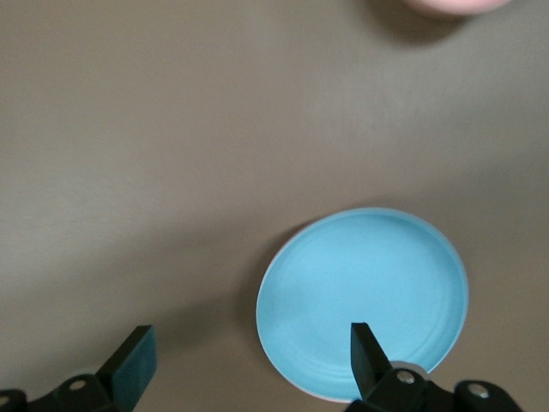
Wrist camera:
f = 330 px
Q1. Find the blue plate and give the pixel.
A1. 364,300

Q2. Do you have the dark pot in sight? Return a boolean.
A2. False

